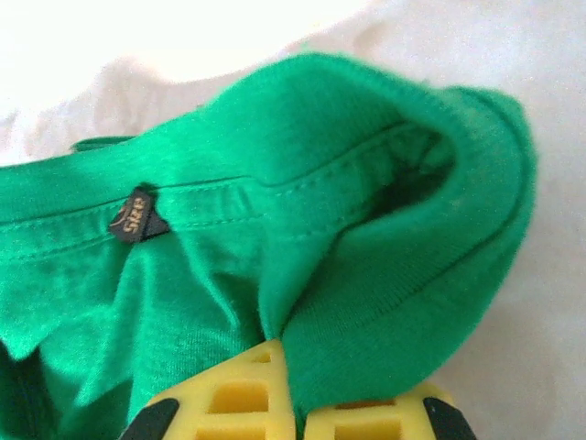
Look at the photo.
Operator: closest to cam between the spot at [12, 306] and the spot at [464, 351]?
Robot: The spot at [464, 351] is nearer the lens.
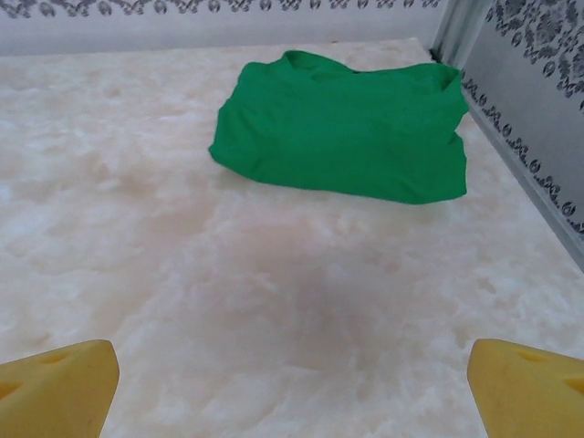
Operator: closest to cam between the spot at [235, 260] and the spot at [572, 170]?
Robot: The spot at [235, 260] is nearer the lens.
